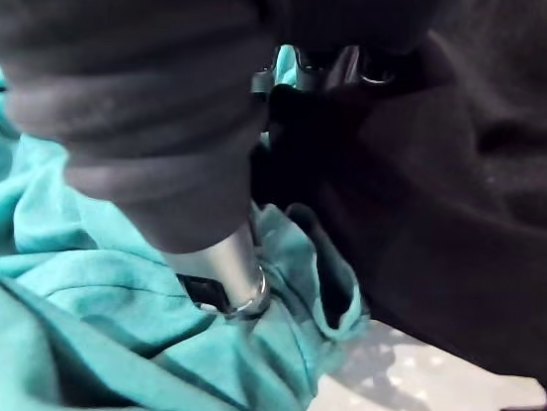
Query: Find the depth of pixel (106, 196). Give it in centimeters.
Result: 6.3 centimeters
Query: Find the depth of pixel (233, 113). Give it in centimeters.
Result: 6.0 centimeters
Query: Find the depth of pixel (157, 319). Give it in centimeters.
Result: 9.6 centimeters
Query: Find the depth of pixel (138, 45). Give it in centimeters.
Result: 5.0 centimeters
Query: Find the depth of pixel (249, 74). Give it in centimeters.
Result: 5.7 centimeters
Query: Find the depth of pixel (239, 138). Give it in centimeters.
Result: 6.5 centimeters
